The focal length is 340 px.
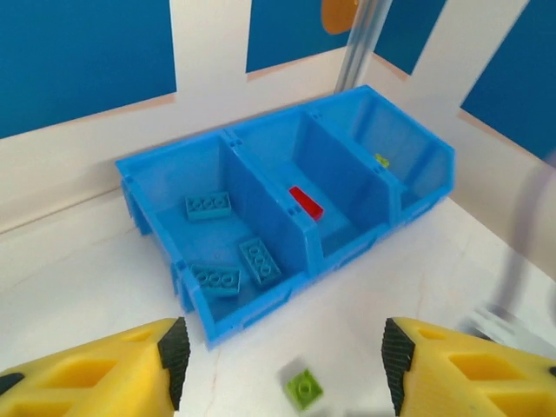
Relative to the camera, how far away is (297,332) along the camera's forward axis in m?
0.43

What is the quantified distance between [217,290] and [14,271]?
0.840ft

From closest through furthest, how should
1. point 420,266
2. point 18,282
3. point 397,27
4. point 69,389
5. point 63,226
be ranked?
point 69,389 < point 18,282 < point 63,226 < point 420,266 < point 397,27

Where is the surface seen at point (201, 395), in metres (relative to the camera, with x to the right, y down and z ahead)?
(-0.084, 0.204, 0.368)

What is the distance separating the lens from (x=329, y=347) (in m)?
0.42

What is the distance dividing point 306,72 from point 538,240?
1.683 feet

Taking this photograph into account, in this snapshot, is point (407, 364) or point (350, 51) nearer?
point (407, 364)

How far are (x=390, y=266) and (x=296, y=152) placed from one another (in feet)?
0.81

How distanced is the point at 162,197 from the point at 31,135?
0.17 m

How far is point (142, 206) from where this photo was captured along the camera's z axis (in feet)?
1.25

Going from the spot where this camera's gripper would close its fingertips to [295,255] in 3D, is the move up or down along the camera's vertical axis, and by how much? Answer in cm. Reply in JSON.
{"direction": "down", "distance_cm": 2.5}

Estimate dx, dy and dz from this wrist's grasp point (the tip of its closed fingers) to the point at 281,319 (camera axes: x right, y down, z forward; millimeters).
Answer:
(2, 108, 344)

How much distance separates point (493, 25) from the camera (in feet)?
1.69

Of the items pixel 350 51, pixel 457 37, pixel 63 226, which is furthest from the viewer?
pixel 350 51

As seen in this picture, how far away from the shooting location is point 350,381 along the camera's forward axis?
0.40 m

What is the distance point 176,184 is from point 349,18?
45.3 cm

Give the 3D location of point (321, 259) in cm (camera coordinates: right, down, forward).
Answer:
(5.3, 6.3, 42.0)

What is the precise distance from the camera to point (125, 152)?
0.51 m

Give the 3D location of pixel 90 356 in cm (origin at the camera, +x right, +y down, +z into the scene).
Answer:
(-4.0, 3.2, 7.2)

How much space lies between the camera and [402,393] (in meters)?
0.08

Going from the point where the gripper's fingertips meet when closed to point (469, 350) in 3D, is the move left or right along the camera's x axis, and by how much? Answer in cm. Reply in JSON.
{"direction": "right", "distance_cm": 3.8}

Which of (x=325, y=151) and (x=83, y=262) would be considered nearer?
(x=83, y=262)

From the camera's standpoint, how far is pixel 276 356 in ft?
1.33

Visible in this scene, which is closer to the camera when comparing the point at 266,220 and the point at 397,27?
the point at 266,220

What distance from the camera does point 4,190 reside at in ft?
1.41

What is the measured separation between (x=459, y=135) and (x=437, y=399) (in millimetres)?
655

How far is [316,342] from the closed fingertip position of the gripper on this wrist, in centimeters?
36.0
